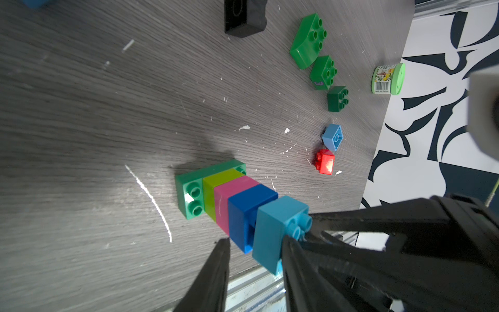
If this photo were mirrored horizontally, on which side of the gripper would the light blue brick near (333,134) appear, left or right?
A. right B. left
B.

Which wording, farther from or closer to, turns 'the light blue brick near (333,134) is ___ the lens than the green brick near (188,181)' into a correct statement?
A. closer to B. farther from
B.

Suppose a coordinate system puts the green brick near (188,181) at a lower x than the light blue brick near (333,134). Toward which image side, left or right, does x increase?
A. left B. right
B.

